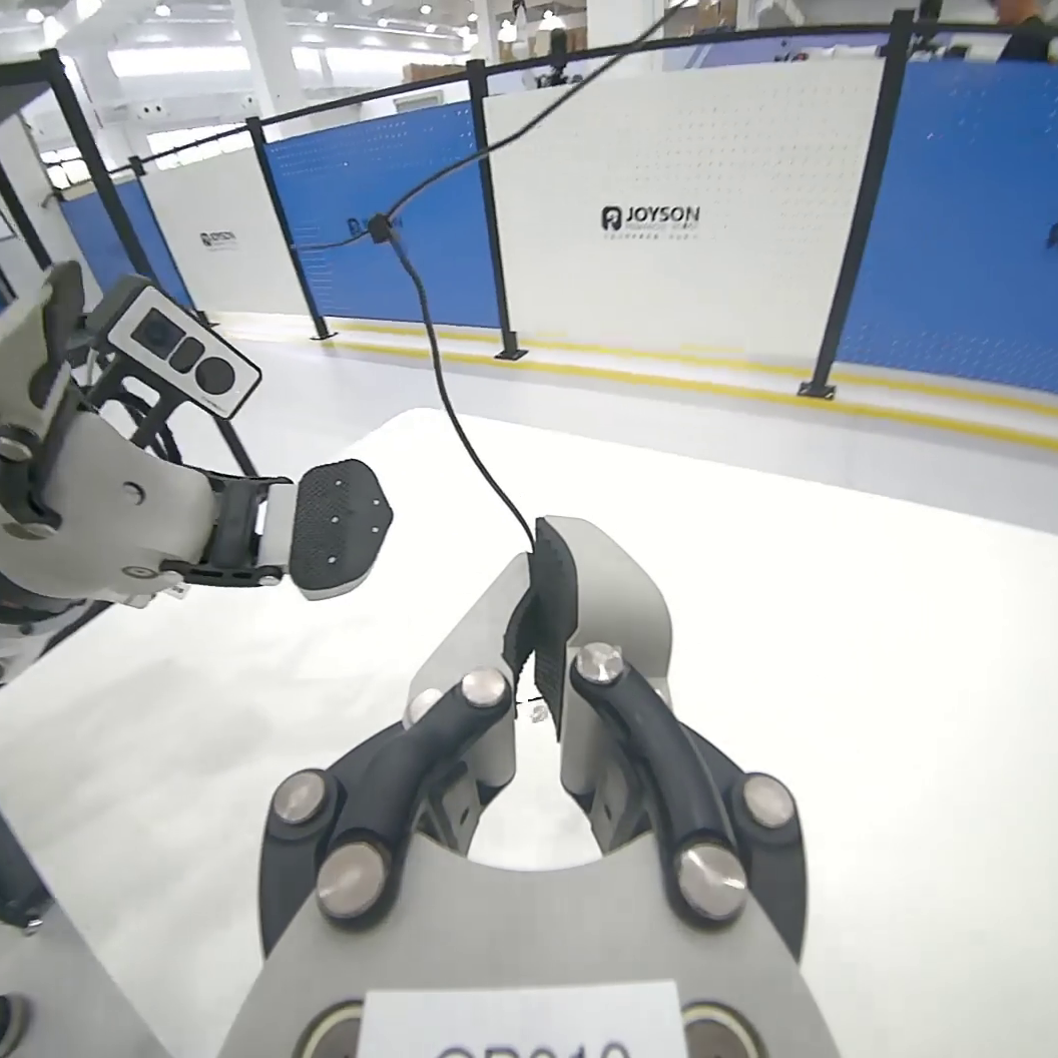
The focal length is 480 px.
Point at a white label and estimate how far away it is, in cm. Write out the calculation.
Position in the image: (601, 1019)
Edges: (363, 1019), (681, 1019)
Size in pixels = 681 - 363 = 318 px
Actual size: about 3.3 cm
Distance from the camera = focal length * actual size / size in pixels = 480 * 3.3 / 318 = 5.0 cm
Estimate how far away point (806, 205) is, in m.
1.503
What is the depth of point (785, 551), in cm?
41.9
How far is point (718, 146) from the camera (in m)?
1.507
